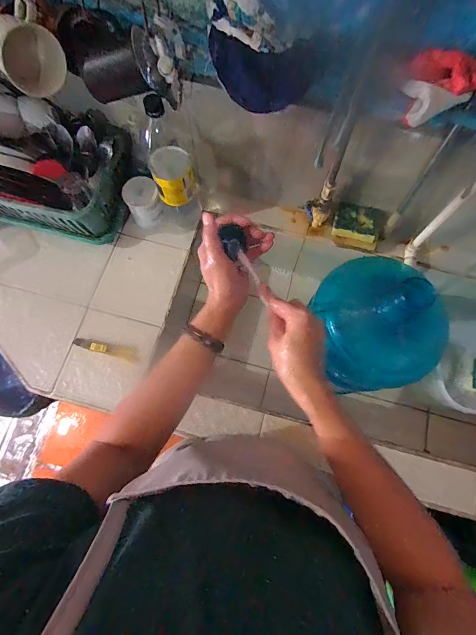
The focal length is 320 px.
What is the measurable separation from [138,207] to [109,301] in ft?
0.743

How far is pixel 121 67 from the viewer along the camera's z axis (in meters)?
0.509

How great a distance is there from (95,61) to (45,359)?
22.35 inches

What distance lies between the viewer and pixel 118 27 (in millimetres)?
451

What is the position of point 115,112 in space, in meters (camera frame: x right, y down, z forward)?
(-0.237, -0.401, 0.626)

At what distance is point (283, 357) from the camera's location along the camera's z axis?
1.200 feet

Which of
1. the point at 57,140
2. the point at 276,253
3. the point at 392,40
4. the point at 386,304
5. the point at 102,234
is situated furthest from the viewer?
the point at 276,253

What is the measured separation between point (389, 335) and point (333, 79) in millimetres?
416

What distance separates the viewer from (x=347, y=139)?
52.8cm

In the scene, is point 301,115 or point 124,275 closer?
point 301,115

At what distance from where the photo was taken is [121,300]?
0.767m

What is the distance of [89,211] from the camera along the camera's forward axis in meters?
0.673

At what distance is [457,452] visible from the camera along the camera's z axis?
0.924 metres

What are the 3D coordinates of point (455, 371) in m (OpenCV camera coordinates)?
(0.525, 0.129, 0.768)

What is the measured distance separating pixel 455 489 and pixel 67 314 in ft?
3.015

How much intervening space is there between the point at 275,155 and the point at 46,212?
50.3 centimetres

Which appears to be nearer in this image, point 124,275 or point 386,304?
point 386,304

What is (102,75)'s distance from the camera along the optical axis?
50.3 centimetres

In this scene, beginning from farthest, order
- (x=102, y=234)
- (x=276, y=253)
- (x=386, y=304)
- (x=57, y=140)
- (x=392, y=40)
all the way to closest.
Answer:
(x=276, y=253) → (x=102, y=234) → (x=57, y=140) → (x=386, y=304) → (x=392, y=40)

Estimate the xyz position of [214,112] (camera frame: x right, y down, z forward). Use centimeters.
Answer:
(-4.4, -39.2, 60.9)

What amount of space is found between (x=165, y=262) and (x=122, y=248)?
0.111 metres

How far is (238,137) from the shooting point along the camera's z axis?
0.654m
